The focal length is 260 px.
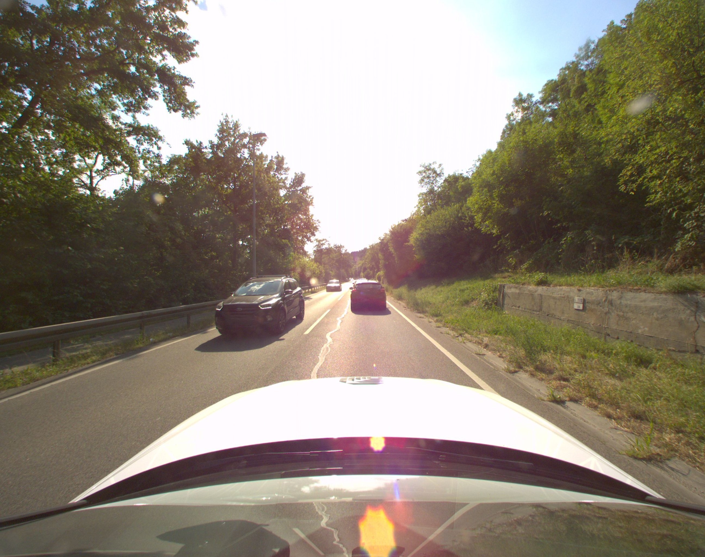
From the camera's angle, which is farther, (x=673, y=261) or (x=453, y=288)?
(x=453, y=288)

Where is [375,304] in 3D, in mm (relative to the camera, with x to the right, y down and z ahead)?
(860, 1291, 12508)

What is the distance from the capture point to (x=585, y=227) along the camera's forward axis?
840 centimetres

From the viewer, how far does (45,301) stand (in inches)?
302

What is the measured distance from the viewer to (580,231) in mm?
8333

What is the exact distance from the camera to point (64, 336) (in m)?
5.19

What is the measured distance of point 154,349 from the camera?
20.3ft

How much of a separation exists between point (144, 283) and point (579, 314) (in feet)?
53.2

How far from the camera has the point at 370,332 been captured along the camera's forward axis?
7445 mm

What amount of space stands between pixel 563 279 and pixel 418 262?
19440 mm

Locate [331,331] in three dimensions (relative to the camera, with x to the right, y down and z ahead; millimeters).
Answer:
(-751, 1562, 7596)

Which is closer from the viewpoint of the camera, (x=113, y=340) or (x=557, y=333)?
(x=557, y=333)

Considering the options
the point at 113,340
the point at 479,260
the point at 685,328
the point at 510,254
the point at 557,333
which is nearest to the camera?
the point at 685,328

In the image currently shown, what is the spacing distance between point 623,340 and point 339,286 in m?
30.6

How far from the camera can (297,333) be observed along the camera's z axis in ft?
24.7

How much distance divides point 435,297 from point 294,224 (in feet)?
73.6

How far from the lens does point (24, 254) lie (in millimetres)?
7837

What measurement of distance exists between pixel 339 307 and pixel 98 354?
9.48m

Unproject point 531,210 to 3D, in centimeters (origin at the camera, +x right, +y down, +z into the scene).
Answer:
(723, -274, 1098)

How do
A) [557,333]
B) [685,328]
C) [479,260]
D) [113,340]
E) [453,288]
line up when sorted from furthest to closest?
[479,260] → [453,288] → [113,340] → [557,333] → [685,328]

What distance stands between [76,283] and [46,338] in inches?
210

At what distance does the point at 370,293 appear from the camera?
41.4 ft

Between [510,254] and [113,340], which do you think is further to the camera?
[510,254]
